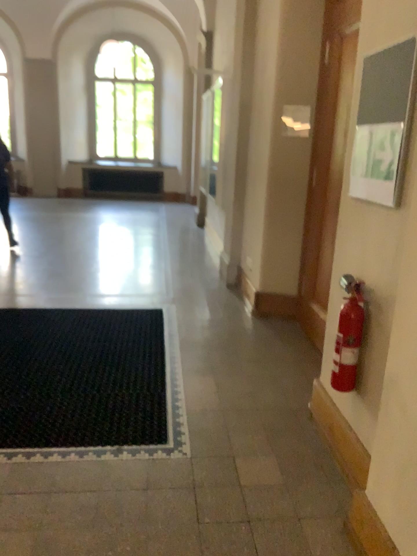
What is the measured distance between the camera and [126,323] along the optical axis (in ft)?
12.3

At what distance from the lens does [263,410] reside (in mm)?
2602

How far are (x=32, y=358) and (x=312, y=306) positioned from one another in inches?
81.2

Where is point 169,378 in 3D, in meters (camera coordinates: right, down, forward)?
(-0.24, 0.66, 2.91)

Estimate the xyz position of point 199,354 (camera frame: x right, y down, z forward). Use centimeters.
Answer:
(-5, 57, 327)

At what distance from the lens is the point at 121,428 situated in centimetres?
237

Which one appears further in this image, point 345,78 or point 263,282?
point 263,282

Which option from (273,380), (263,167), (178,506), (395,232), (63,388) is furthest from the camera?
(263,167)

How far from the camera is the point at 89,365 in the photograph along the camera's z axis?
303 centimetres

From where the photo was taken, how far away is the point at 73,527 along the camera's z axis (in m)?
1.76

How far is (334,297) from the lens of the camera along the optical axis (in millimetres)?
2156

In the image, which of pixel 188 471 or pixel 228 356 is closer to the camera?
pixel 188 471

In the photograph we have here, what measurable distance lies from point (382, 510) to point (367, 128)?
4.79 feet

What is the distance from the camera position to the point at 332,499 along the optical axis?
1947 millimetres

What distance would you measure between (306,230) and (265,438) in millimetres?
1937

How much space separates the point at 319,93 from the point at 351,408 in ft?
8.16

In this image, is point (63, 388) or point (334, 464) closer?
point (334, 464)

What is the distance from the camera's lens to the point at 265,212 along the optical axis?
3881 mm

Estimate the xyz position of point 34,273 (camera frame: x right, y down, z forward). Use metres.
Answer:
(-1.84, 0.02, 4.97)

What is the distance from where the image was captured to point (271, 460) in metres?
2.18

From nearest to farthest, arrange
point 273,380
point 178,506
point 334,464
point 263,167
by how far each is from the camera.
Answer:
point 178,506, point 334,464, point 273,380, point 263,167

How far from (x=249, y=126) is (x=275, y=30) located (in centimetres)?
101

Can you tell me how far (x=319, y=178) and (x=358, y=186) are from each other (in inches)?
61.5
